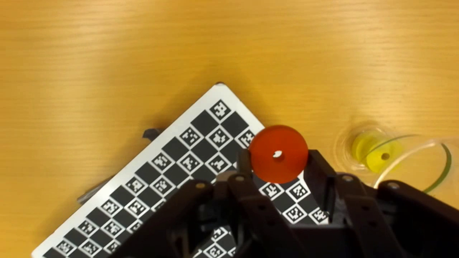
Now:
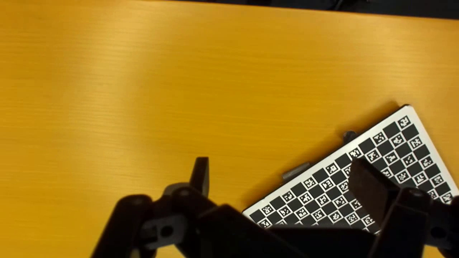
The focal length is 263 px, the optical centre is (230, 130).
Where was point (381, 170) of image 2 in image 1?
[211, 183]
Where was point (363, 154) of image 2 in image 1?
[174, 162]
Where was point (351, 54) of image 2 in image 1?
[131, 11]
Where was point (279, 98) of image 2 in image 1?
[46, 87]
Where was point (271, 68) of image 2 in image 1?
[21, 43]
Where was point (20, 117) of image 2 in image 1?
out of view
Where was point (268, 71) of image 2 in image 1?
[17, 46]
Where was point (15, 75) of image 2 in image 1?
out of view
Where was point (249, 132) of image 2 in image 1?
[20, 139]
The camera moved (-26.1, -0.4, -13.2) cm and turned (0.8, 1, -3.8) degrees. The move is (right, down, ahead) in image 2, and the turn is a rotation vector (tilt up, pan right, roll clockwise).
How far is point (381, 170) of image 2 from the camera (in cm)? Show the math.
Match in image 1: (211, 183)
Lens distortion: small
Without the rotation = (211, 183) rotated by (-0.8, -1, 3.8) degrees = (203, 185)
Shift in x = 203 - 381 = -178 px
Pixels from centre = 203 - 230 = -27 px
Depth = (focal length · move right - pixels from centre · move ahead) / shift = (263 · (-26.1) - (-27) · (-13.2)) / (-178) = (-6864.3 - 356.4) / (-178) = -7220.7 / (-178) = 40.6 cm
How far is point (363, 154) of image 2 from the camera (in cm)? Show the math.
Match in image 1: (174, 162)
Lens distortion: small
Without the rotation = (174, 162) rotated by (-0.8, -1, 3.8) degrees = (167, 162)
Shift in x = 167 - 363 = -196 px
Pixels from centre = 167 - 230 = -63 px
Depth = (focal length · move right - pixels from centre · move ahead) / shift = (263 · (-26.1) - (-63) · (-13.2)) / (-196) = (-6864.3 - 831.6) / (-196) = -7695.9 / (-196) = 39.3 cm
